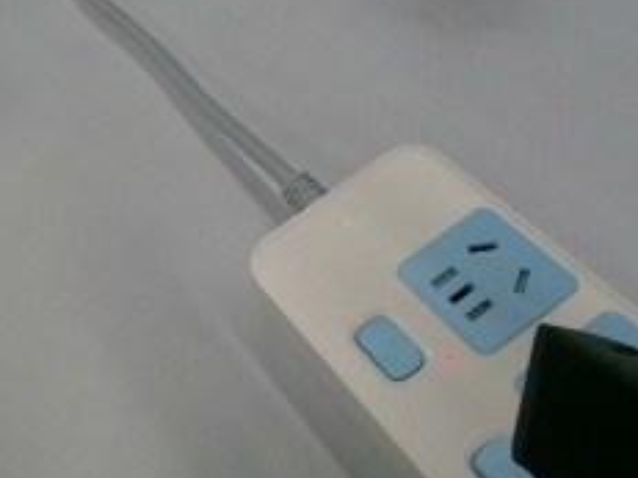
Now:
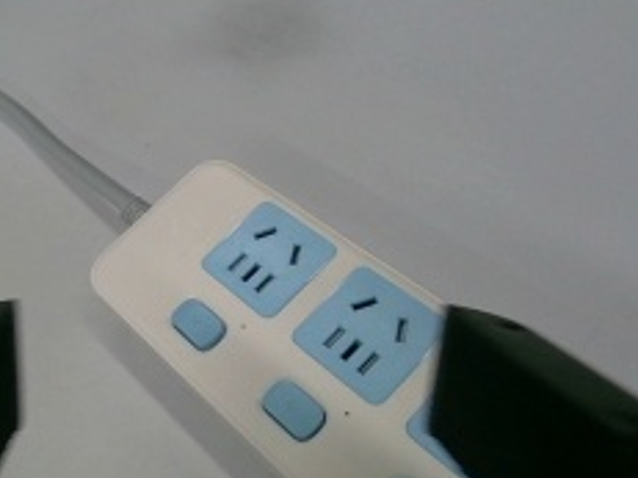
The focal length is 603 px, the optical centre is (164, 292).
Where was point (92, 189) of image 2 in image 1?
[238, 152]
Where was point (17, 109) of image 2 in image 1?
[152, 44]
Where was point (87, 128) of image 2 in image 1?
[233, 79]
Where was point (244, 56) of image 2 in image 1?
[435, 22]
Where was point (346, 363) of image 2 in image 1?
hidden
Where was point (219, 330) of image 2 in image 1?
[417, 358]
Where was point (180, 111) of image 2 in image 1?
[351, 77]
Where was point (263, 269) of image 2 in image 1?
[478, 292]
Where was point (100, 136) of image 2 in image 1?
[250, 91]
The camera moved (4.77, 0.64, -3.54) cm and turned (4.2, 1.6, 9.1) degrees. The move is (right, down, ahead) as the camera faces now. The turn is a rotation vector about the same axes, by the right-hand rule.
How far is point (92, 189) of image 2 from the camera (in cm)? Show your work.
Match in image 1: (238, 152)
Lens distortion: small
Without the rotation = (238, 152) rotated by (-4.2, -1.6, -9.1) degrees = (201, 190)
Parallax in x = 201 − 92 = 109 px
Pixels from centre = 201 − 164 = 37 px
Depth = (focal length × move right − pixels from centre × move ahead) ÷ parallax = (603 × 4.77 − 37 × (-3.54)) ÷ 109 = (2876.31 − (-130.98)) ÷ 109 = 3007.29 ÷ 109 = 27.6 cm
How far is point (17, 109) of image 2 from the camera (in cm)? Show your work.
Match in image 1: (152, 44)
Lens distortion: small
Without the rotation = (152, 44) rotated by (-4.2, -1.6, -9.1) degrees = (101, 100)
Parallax in x = 101 − 17 = 84 px
Pixels from centre = 101 − 164 = -63 px
Depth = (focal length × move right − pixels from centre × move ahead) ÷ parallax = (603 × 4.77 − (-63) × (-3.54)) ÷ 84 = (2876.31 − 223.02) ÷ 84 = 2653.29 ÷ 84 = 31.6 cm
